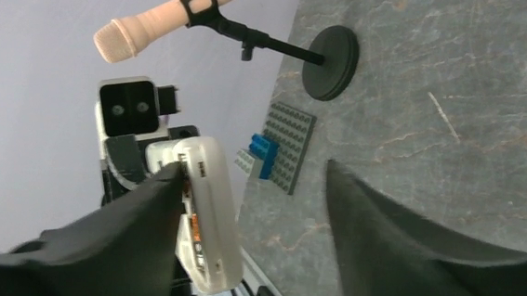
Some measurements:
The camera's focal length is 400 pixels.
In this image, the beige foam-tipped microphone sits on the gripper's left.
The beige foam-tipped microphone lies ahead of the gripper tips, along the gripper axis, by 28.4 centimeters.
